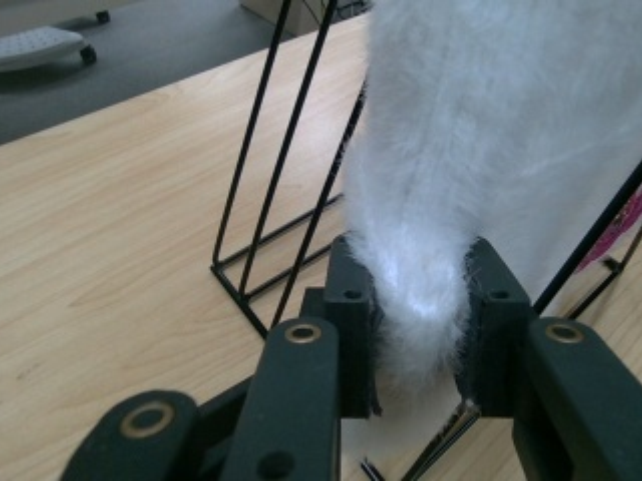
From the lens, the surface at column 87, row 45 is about 159.2 cm away.
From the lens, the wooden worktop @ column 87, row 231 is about 29.2 cm away.
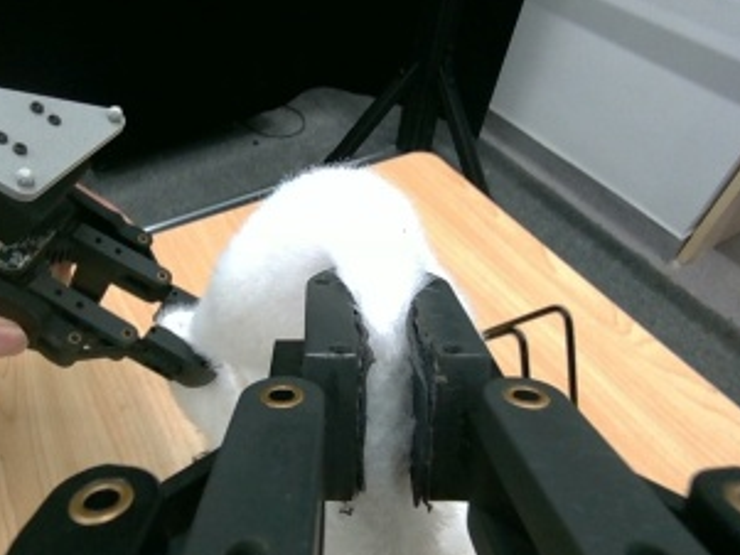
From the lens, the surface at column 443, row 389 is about 7.8 cm away.
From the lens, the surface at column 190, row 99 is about 150.8 cm away.
